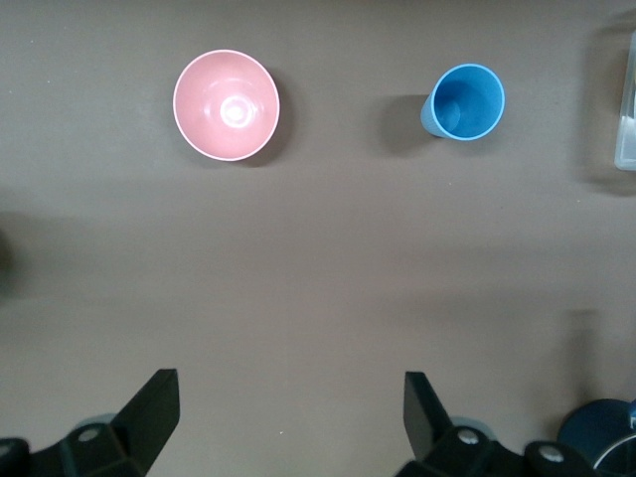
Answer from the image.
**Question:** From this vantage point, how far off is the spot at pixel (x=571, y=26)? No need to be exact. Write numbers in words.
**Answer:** Fifty-one centimetres.

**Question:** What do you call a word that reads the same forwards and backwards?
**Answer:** It's called a palindrome.

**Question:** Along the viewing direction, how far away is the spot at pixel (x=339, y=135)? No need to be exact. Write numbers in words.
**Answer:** Fifty-four centimetres.

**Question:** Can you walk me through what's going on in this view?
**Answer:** A camera looks down on a plain grey surface with a pink bowl at the upper left and a blue cup at the upper right. Two black gripper fingers reach in from the bottom, and a dark rounded object sits in the lower right corner. Part of a clear or pale object is cut off at the right edge.

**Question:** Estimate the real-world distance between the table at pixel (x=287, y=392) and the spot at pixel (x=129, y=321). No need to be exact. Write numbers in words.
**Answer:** Twenty-seven centimetres.

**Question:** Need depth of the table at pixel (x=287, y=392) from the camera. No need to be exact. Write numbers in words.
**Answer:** Sixty-one centimetres.

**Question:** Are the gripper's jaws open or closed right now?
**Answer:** The gripper is open, with a wide gap between its two black fingers.

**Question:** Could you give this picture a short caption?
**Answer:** Tableware on a plain grey surface

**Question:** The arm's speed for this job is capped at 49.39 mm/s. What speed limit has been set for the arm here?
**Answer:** The arm is limited to 49.39 mm/s.

